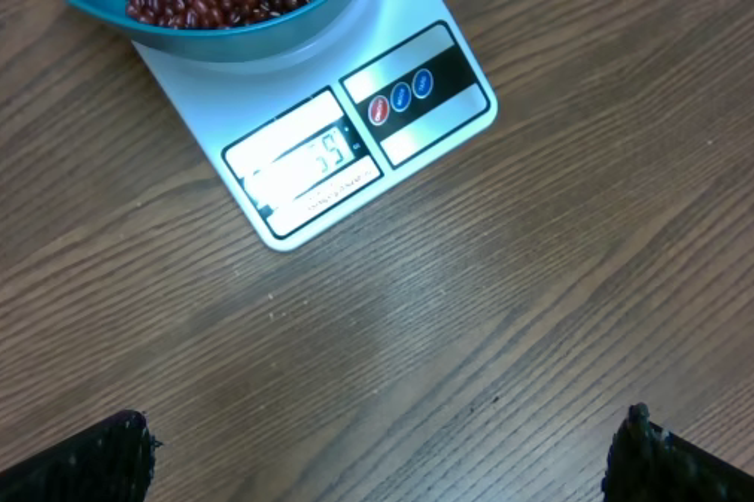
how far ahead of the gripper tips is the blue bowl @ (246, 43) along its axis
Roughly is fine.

0.15 metres

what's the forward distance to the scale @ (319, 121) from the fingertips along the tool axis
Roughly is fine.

0.19 metres

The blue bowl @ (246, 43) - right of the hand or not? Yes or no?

no

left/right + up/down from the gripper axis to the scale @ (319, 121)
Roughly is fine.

left: 0.04 metres, up: 0.03 metres

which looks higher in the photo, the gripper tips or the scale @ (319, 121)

the scale @ (319, 121)

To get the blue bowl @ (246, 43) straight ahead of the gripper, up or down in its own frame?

up

